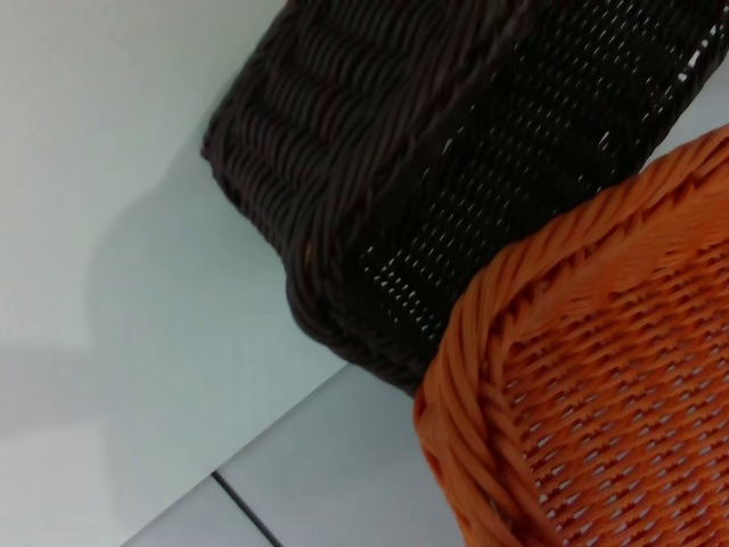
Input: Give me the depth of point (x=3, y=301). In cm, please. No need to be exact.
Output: 23 cm
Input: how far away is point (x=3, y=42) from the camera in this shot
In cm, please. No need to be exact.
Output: 19 cm
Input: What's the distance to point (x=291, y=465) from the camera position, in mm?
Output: 334 mm
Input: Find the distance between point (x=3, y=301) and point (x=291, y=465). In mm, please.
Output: 157 mm
